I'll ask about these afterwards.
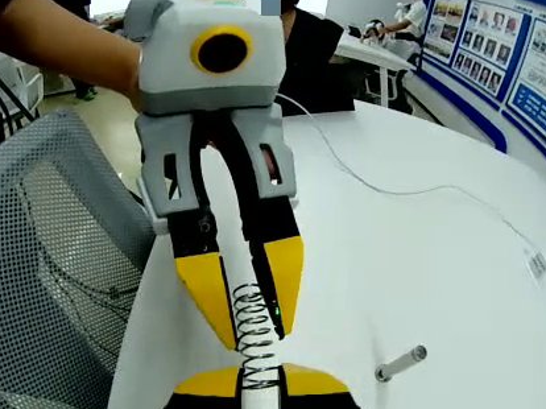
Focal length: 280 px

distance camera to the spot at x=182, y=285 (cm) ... 23.2
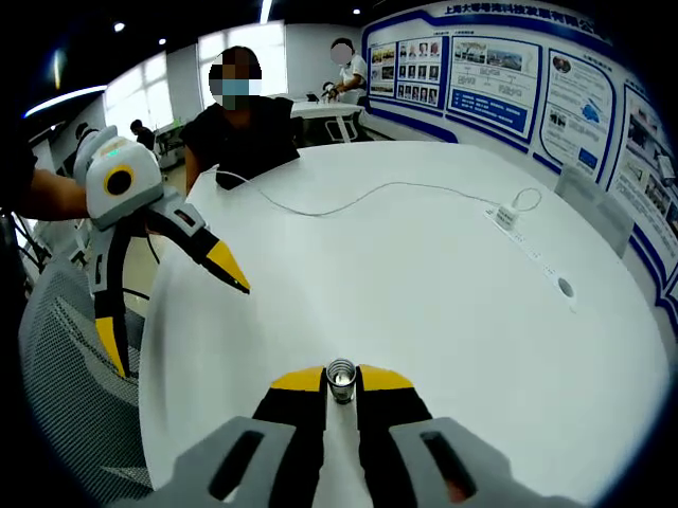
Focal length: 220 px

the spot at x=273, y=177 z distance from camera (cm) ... 45.8
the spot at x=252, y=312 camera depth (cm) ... 21.6
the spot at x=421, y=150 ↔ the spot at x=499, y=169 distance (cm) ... 30.7
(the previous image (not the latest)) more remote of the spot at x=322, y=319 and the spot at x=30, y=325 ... spot at x=322, y=319
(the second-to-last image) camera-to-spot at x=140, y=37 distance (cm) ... 11.3
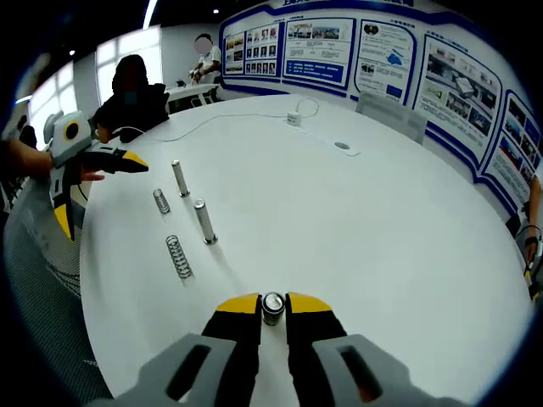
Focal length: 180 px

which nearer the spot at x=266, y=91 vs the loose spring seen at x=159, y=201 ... loose spring seen at x=159, y=201
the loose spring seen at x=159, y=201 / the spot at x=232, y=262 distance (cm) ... 14.9
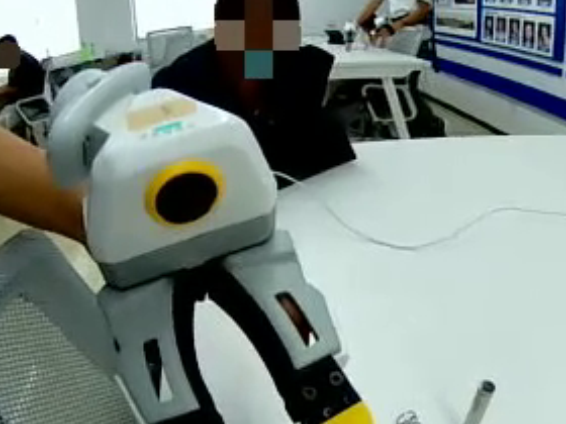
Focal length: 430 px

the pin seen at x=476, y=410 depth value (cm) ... 23.6
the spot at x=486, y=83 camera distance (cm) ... 344.7
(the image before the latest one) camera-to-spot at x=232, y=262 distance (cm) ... 18.0
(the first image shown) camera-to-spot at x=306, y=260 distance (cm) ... 27.3
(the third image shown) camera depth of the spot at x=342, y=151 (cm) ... 39.2
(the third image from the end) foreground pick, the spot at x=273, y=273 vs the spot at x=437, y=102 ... spot at x=273, y=273
